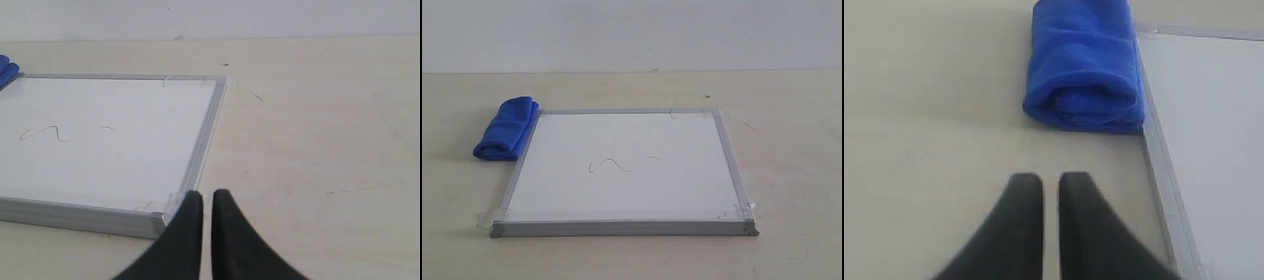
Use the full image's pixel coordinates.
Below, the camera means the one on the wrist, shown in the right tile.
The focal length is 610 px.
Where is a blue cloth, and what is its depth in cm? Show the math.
Location: (1083, 59)
Endpoints: (1030, 56), (1137, 56)
Span in pixels = 1137 - 1030 = 107 px
Real span ≈ 7.7 cm
Distance = focal length · real span / span in pixels = 610 · 7.7 / 107 = 43.9 cm
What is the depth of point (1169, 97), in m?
0.469
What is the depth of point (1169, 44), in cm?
53.5
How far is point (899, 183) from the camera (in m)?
0.366
